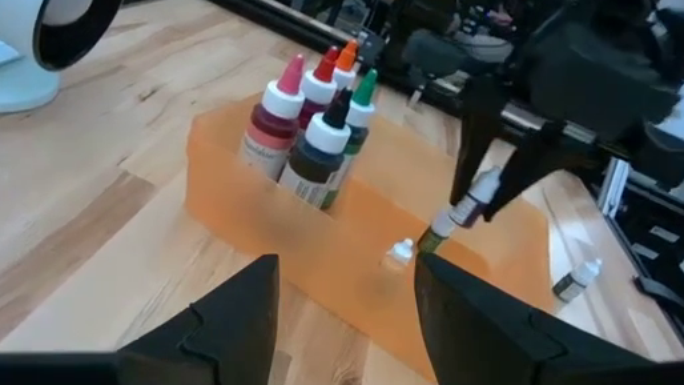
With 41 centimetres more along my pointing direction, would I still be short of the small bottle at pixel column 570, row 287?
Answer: no
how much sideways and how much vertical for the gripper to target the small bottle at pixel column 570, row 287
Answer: right: 23.6 centimetres; down: 16.3 centimetres
